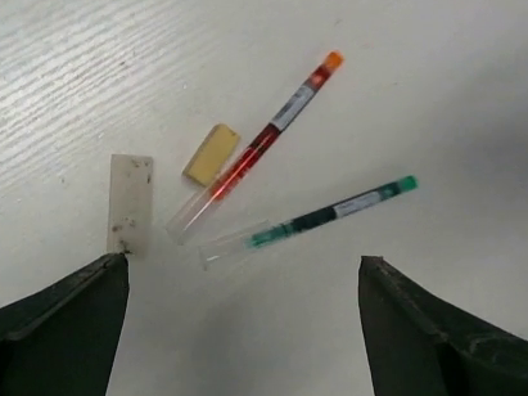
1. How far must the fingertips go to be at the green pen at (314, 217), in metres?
0.156 metres
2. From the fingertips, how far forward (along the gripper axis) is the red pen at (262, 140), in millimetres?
129 millimetres
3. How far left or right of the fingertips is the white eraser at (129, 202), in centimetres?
6.5 centimetres left
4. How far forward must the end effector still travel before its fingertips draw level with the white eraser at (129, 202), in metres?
0.093 metres
